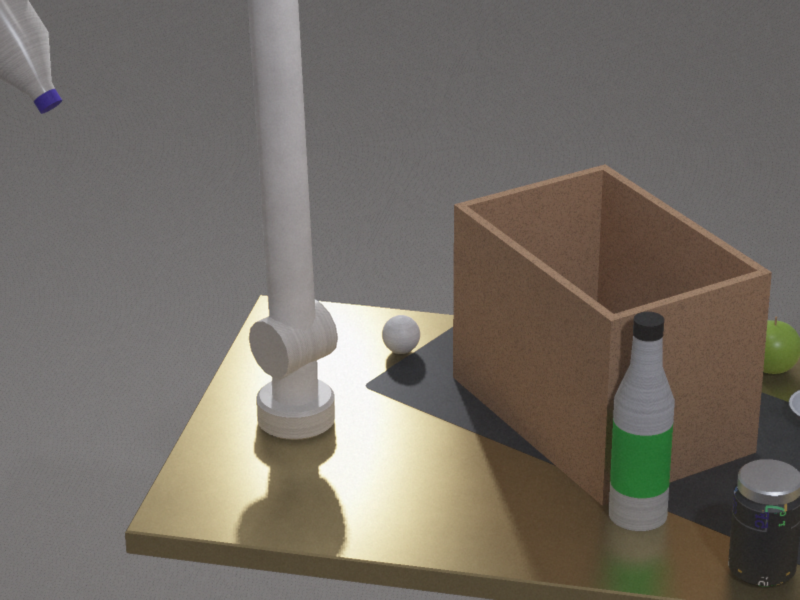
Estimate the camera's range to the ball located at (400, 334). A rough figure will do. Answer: Roughly 2.5 meters from the viewpoint.
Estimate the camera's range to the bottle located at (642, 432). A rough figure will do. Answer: Roughly 2.2 meters from the viewpoint.
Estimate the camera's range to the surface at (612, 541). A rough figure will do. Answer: Roughly 2.2 meters from the viewpoint.
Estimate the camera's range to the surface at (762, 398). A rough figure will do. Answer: Roughly 2.4 meters from the viewpoint.
